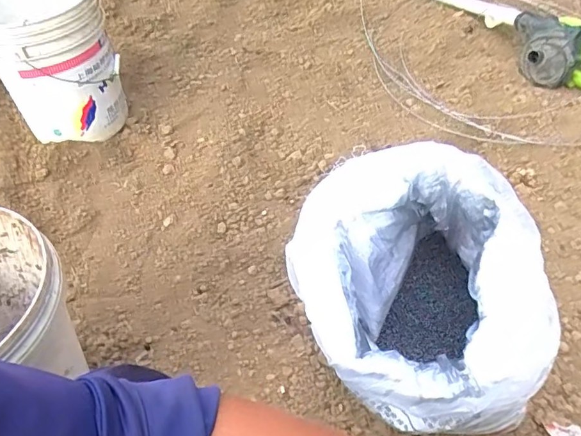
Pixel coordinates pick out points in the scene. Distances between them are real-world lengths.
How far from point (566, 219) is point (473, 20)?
33.91 inches

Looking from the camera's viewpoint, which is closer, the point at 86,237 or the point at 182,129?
the point at 86,237

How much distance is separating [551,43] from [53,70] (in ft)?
4.530

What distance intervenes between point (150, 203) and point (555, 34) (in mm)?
1238

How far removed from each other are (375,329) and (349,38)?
1387 mm

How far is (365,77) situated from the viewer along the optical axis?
1653 millimetres

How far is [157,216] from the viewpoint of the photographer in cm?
119.8

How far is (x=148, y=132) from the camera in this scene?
4.656ft

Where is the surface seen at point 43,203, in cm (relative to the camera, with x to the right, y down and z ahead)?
(-62.7, -3.5, 122.0)

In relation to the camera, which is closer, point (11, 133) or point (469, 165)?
point (469, 165)

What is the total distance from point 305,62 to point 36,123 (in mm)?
898

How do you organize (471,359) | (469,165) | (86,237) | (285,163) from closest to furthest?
(471,359) < (469,165) < (86,237) < (285,163)

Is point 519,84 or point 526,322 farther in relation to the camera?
point 519,84

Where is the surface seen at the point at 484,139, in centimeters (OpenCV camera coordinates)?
(52.8, -21.7, 143.7)

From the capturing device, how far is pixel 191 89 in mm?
1559

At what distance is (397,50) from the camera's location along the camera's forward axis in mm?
1730

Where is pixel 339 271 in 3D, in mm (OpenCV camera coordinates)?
(53, 58, 568)

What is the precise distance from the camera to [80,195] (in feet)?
4.094

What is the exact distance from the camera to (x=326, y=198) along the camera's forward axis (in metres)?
0.590

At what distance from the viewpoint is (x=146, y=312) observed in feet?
3.293

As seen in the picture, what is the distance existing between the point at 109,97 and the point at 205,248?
0.549 meters

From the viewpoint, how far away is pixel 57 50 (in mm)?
1150

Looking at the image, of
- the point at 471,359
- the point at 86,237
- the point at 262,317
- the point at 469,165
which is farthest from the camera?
the point at 86,237
